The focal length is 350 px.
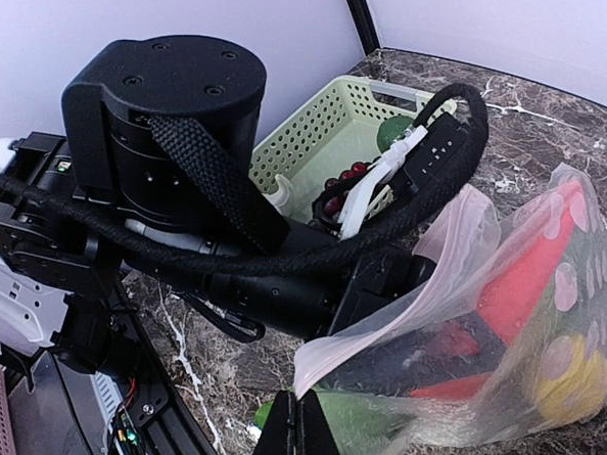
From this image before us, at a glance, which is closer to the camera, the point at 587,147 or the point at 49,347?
the point at 49,347

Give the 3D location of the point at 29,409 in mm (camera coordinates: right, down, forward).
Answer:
(-498, 334, 440)

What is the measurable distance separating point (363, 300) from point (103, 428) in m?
0.464

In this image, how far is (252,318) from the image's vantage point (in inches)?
6.42

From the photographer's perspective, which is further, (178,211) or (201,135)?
(178,211)

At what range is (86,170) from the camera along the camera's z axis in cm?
11.5

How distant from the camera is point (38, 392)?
45.8 centimetres

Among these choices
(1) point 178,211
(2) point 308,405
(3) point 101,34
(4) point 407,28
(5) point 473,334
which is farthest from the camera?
(4) point 407,28

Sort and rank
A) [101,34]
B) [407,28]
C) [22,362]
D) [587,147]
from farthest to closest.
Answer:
[407,28] > [22,362] > [101,34] > [587,147]

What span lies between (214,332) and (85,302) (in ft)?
0.537

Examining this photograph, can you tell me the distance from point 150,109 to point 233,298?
3.78 inches

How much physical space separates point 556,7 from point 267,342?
0.626 meters

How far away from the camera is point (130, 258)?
0.157m

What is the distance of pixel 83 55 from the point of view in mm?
396

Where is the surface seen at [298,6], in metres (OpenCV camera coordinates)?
(-0.007, -0.429, 0.589)

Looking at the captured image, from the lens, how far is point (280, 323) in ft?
0.520

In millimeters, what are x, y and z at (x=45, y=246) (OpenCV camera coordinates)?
(-120, 9, 132)

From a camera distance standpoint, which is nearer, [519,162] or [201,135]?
[201,135]

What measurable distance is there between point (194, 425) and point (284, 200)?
0.992 ft

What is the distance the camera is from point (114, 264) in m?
0.157

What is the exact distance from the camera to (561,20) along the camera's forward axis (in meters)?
0.368

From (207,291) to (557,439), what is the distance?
31.7 centimetres

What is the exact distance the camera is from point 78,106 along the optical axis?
0.094 meters
